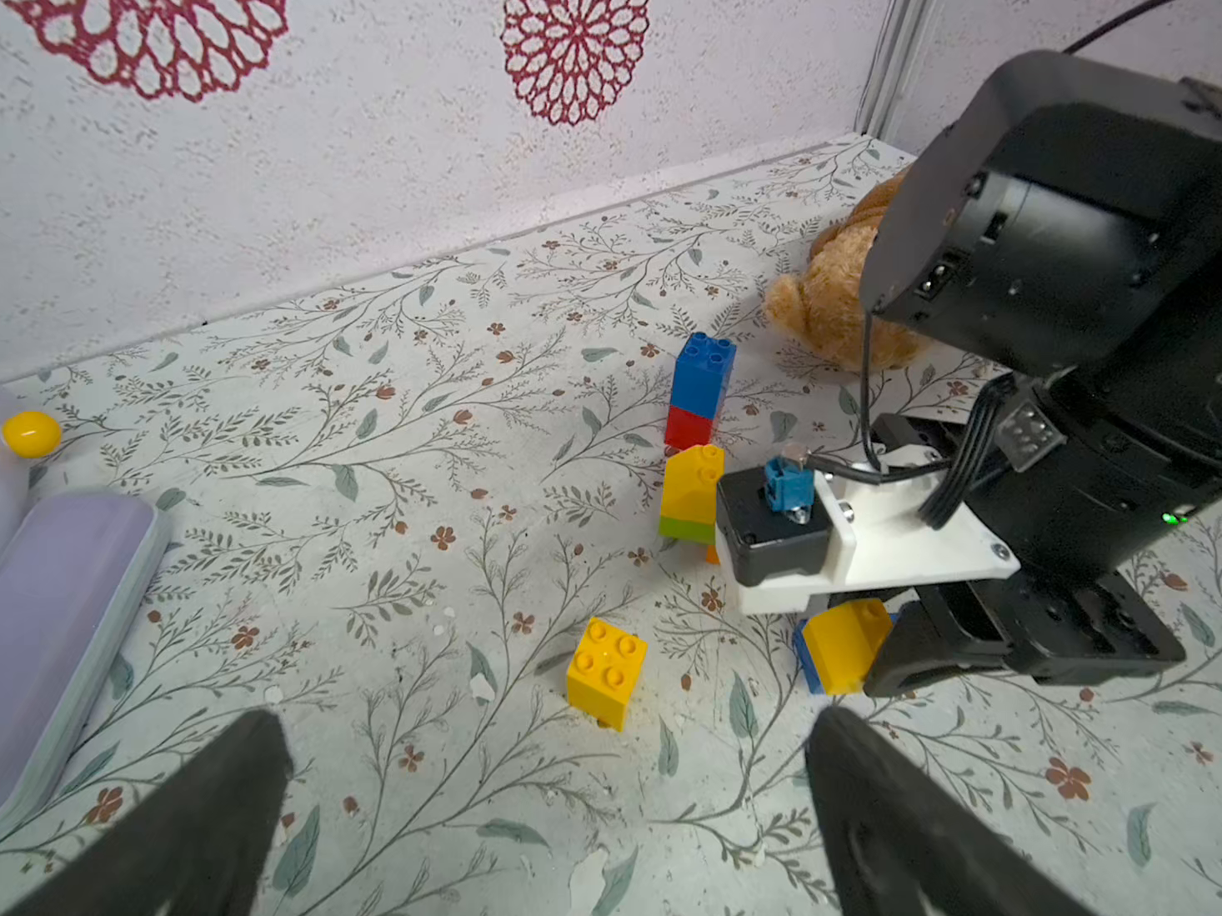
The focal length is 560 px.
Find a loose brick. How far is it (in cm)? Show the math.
Pixel: (604, 669)
Edges: (590, 716), (618, 628)
Span in the image = √((618 - 590)² + (716 - 628)²) = 92 px
Actual span ≈ 4.5 cm
Distance from the camera = focal length × actual span / span in the image = 560 × 4.5 / 92 = 27.4 cm
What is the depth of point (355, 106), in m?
0.509
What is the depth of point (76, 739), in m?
0.294
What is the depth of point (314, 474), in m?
0.408
